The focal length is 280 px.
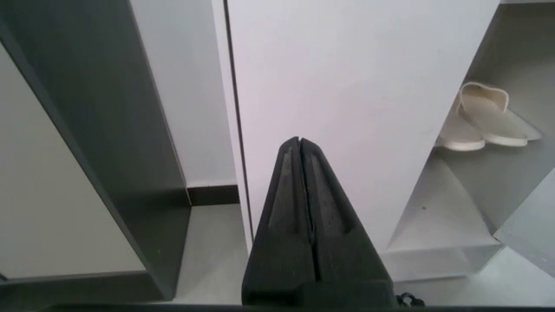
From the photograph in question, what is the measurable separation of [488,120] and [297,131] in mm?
350

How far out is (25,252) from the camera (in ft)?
1.453

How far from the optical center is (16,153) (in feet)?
1.030

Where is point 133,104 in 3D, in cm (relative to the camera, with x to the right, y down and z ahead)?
(-22.4, -9.1, 45.9)

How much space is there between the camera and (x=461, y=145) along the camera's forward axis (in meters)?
0.414

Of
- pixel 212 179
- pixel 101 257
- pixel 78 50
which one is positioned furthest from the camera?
pixel 212 179

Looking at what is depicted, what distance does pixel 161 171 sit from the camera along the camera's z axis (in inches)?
22.27

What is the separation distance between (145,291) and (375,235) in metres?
0.448

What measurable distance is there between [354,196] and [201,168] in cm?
40.9

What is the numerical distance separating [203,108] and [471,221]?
23.11 inches

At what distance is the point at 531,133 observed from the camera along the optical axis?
0.452 meters

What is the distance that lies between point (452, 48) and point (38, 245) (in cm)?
59.4

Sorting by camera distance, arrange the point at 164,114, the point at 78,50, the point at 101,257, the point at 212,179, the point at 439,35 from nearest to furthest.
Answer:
the point at 439,35
the point at 78,50
the point at 101,257
the point at 164,114
the point at 212,179

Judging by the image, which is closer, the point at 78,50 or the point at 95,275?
the point at 78,50

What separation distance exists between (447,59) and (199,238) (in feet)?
2.062

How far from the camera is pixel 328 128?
1.059 ft

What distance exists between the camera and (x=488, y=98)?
0.498 metres

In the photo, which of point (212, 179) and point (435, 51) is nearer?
point (435, 51)

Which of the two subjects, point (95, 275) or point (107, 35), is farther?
point (95, 275)

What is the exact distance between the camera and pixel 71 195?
36.2 centimetres

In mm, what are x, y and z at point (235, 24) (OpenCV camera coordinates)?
(-32, -113, 238)

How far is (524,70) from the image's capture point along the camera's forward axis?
478 mm

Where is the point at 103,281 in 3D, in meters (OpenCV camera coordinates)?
(-0.311, 0.219, 0.526)
